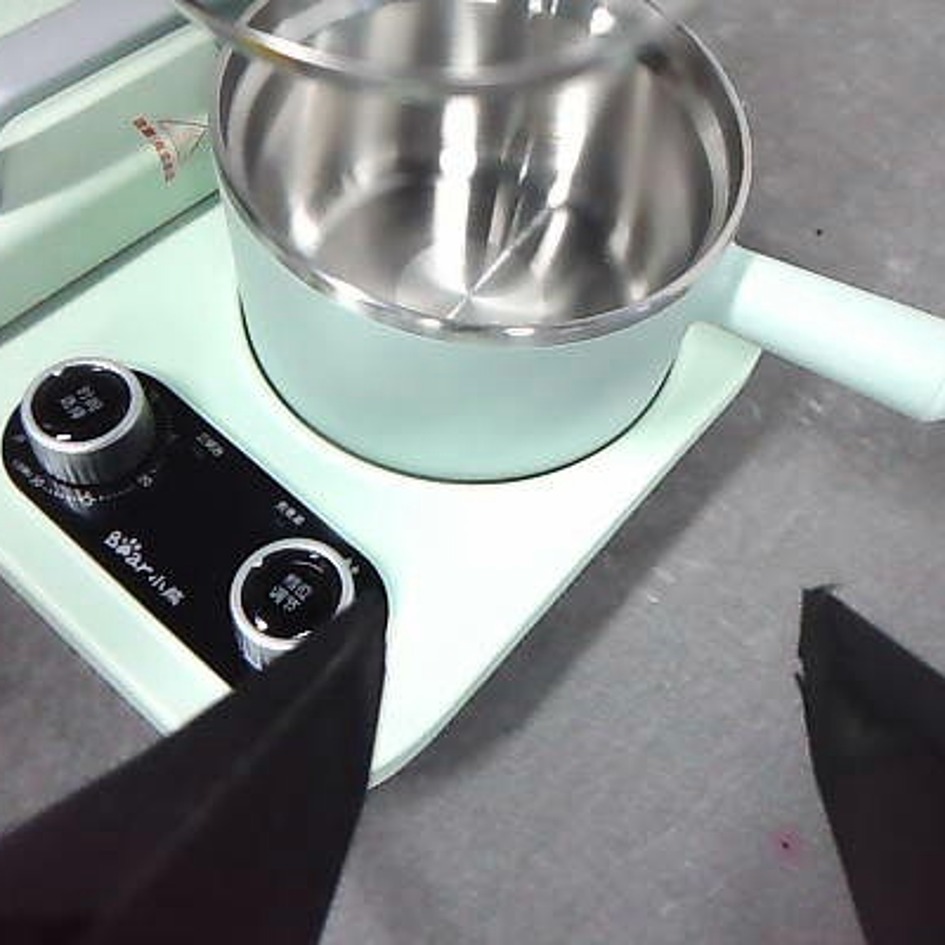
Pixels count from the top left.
Would the stubby mint-green handle remain out ahead of the end effector after it moves 12 cm forward? Yes or no?
Yes
Where is the stubby mint-green handle left-right relative to the gripper fingers, and how far?
Right: 8.7 cm
